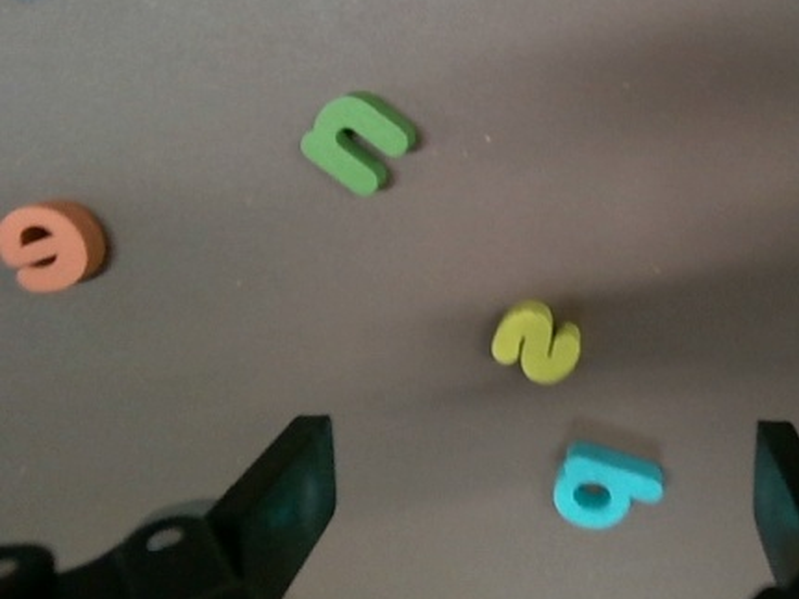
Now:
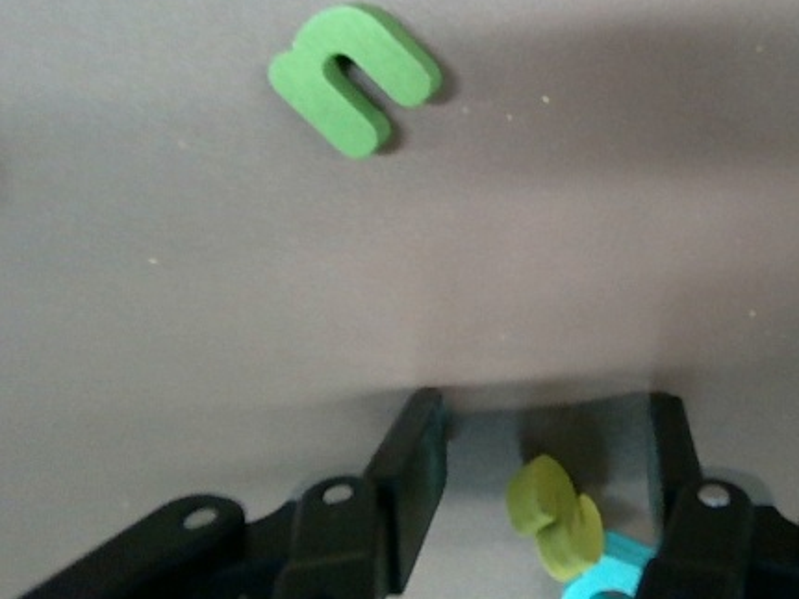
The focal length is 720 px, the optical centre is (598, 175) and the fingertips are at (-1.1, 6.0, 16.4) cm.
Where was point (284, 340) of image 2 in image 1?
[334, 325]
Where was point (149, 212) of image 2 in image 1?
[232, 250]
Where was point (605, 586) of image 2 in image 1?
[583, 480]
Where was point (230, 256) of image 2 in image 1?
[290, 273]
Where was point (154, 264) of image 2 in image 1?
[240, 285]
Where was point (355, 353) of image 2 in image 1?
[383, 327]
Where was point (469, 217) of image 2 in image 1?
[448, 226]
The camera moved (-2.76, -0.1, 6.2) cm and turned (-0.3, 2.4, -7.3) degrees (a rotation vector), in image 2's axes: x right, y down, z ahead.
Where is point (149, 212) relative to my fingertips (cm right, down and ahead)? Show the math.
Match in image 1: (232, 250)
Lens distortion: small
With the camera's turn undone = (232, 250) rotated by (0.3, -2.4, 7.3) degrees = (187, 198)
Parallax in x = 187 - 149 = 38 px
Pixels from centre = 187 - 598 = -411 px
Depth = (focal length × move right - pixels from centre × move ahead) / parallax = (720 × (-2.76) - (-411) × 6.2) / 38 = (-1987.2 - (-2548.2)) / 38 = 561 / 38 = 14.8 cm
Right of the camera = (x - centre x) × depth / focal length = (149 - 598) × 14.8 / 720 = -9.2 cm
Down from the camera = (y - centre y) × depth / focal length = (212 - 175) × 14.8 / 720 = 0.8 cm
From the fingertips = (right, down, depth) - fingertips = (-9.2, 0.8, 14.8) - (-1.1, 6.0, 16.4) = (-8.1, -5.2, -1.6) cm
Would the fingertips close on that exact spot? no
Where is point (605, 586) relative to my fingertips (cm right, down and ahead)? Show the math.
Match in image 1: (583, 480)
Lens distortion: small
With the camera's turn undone = (583, 480) rotated by (0.3, -2.4, 7.3) degrees = (514, 470)
Parallax in y = 470 - 586 = -116 px
Pixels from centre = 470 - 175 = 295 px
Depth = (focal length × move down - pixels from centre × move ahead) / parallax = (720 × (-0.1) - 295 × 6.2) / (-116) = (-72 - 1829) / (-116) = -1901 / (-116) = 16.4 cm
Right of the camera = (x - centre x) × depth / focal length = (605 - 598) × 16.4 / 720 = 0.2 cm
Down from the camera = (y - centre y) × depth / focal length = (586 - 175) × 16.4 / 720 = 9.4 cm
From the fingertips = (right, down, depth) - fingertips = (0.2, 9.4, 16.4) - (-1.1, 6.0, 16.4) = (1.3, 3.4, 0.0) cm
Would the fingertips close on that exact spot? no
